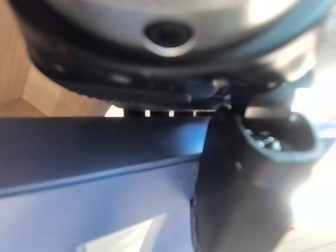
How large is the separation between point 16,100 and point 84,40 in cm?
85.4

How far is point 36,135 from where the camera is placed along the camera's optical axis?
0.228 feet

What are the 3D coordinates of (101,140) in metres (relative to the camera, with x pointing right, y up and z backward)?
(-0.035, -0.002, -0.075)

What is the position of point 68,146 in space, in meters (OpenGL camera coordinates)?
(-0.047, -0.005, -0.069)

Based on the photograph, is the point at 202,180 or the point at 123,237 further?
the point at 123,237

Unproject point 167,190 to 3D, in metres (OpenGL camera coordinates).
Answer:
(-0.004, -0.030, -0.085)

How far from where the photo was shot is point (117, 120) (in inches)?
3.48

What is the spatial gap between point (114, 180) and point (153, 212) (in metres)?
0.040

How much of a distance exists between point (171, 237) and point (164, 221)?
0.024 m

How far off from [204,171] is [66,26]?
6.5 centimetres

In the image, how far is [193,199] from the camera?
0.093m

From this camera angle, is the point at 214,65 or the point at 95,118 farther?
the point at 95,118

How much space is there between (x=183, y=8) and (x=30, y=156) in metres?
0.074

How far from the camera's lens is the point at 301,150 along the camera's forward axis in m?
0.047

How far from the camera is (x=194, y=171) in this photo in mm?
85

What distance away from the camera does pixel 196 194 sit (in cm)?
7.5

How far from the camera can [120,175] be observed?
2.58 inches

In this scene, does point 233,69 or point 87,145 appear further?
point 87,145

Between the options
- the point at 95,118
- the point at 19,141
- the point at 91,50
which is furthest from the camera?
the point at 95,118

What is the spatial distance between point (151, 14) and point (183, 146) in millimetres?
58

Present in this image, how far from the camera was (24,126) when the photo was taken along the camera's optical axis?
7.4cm

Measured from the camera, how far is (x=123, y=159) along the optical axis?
7.0cm

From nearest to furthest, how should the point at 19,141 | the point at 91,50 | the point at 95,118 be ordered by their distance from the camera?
the point at 91,50 < the point at 19,141 < the point at 95,118
